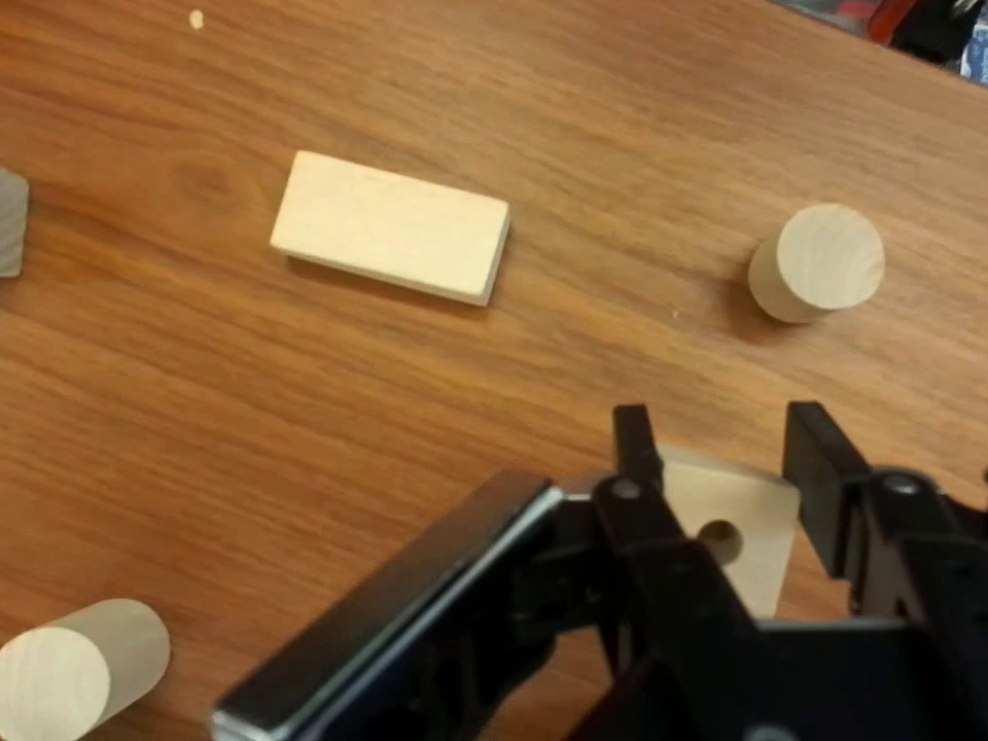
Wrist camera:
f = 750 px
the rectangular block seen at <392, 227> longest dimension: 2.4 inches
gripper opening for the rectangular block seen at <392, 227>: 1.2 inches
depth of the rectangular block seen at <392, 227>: 8.2 inches
